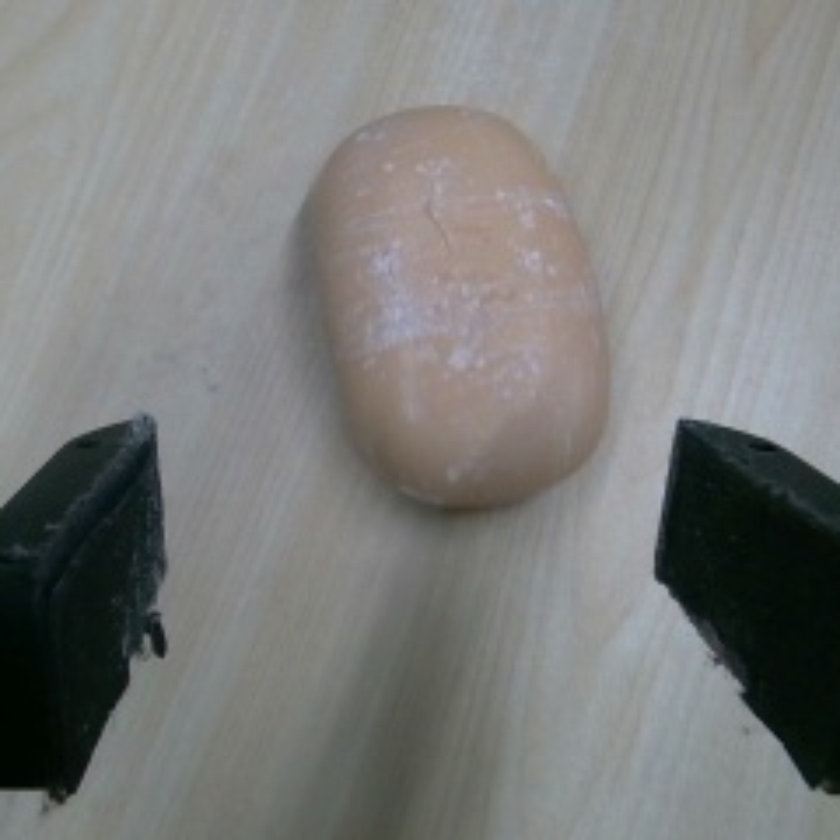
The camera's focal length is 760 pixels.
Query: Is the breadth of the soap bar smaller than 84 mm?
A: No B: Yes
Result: B
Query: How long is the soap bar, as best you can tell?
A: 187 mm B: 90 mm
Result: B
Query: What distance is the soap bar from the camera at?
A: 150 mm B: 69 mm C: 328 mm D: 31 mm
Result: A
